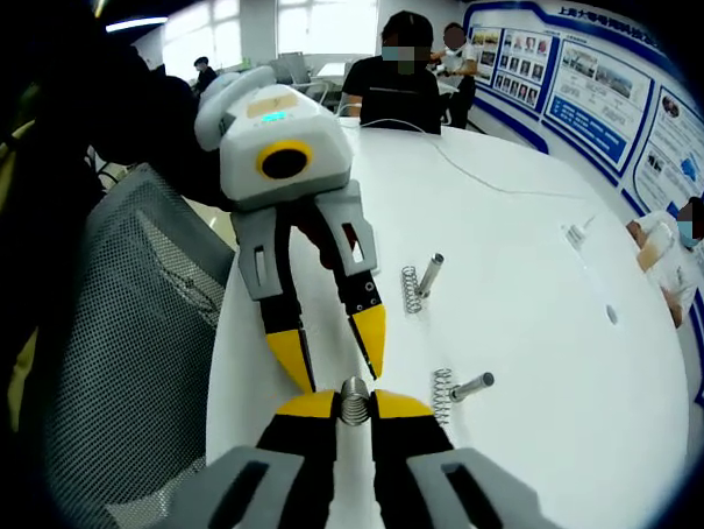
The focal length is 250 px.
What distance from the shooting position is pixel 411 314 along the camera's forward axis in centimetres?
24.2

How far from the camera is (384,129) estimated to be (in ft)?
1.897

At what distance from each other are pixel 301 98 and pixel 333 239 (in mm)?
85

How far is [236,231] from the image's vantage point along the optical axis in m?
0.146

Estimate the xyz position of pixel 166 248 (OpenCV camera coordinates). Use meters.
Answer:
(-0.193, -0.019, 0.203)

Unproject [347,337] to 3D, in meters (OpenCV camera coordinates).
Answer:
(-0.004, 0.068, 0.224)

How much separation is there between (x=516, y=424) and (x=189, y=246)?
0.392 meters

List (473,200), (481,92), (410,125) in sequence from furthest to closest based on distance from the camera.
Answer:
(481,92) > (410,125) > (473,200)

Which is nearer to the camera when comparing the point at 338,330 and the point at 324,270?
the point at 338,330

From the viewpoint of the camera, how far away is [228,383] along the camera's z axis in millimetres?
187

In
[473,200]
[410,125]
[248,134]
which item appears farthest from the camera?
[410,125]

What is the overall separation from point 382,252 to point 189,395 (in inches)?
10.77

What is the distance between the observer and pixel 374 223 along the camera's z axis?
12.92 inches

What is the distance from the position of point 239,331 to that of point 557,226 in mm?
572

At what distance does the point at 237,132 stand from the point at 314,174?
0.166ft

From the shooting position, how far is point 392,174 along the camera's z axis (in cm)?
41.8

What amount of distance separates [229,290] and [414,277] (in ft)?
0.684

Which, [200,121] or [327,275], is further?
[327,275]

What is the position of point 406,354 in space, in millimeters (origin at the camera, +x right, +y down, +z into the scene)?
(51, 84, 214)

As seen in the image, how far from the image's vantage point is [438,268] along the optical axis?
0.217 metres

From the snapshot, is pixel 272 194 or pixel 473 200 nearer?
pixel 272 194

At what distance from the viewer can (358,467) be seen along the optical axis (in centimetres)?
14.7

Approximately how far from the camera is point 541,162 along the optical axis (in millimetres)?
604
